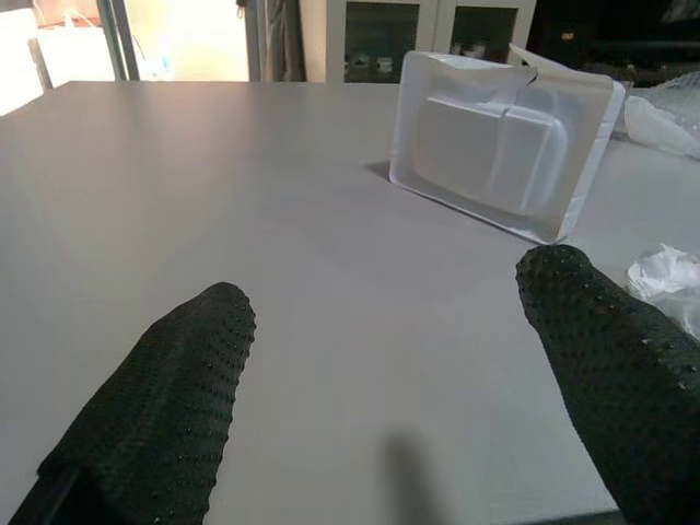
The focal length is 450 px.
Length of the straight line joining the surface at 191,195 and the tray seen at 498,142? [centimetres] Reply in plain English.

The distance of the surface at 191,195 from the tray seen at 498,142 is about 21.6 cm.

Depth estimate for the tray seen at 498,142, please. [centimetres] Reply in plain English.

The z-distance from the camera to the tray seen at 498,142 is 28.0 cm.

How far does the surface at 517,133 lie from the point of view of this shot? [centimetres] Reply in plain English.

The distance from the camera to the surface at 517,133 is 27.0 cm.

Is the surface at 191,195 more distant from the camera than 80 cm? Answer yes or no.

No

